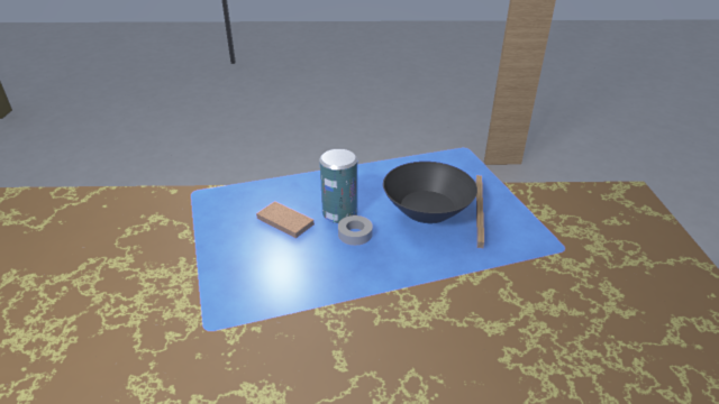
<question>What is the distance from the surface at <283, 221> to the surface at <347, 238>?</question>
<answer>4.9in</answer>
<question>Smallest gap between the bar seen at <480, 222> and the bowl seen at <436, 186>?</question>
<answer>1.0in</answer>
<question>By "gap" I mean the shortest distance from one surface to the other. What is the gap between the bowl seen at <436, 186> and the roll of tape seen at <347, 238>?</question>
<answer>2.0in</answer>
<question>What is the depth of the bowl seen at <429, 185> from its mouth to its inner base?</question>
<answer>1.8in</answer>
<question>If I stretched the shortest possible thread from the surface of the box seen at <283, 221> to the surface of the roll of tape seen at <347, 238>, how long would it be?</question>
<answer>1.9in</answer>
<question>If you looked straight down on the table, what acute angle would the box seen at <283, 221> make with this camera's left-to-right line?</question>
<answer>37 deg</answer>
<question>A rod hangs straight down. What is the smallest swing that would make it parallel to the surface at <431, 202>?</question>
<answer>90 deg</answer>
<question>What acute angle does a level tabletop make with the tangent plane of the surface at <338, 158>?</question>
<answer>0 deg</answer>
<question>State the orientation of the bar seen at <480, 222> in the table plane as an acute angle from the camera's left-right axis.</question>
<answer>80 deg</answer>
